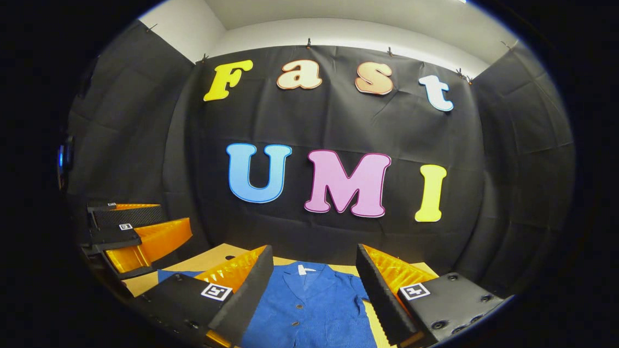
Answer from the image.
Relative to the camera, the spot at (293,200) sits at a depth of seventy-six centimetres.
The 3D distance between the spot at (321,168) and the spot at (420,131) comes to fifty-two centimetres.
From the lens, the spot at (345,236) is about seventy-four centimetres away.
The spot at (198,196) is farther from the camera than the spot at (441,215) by seventeen centimetres.
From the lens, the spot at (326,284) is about fifty-seven centimetres away.
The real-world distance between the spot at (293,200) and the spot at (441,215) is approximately seventy-three centimetres.
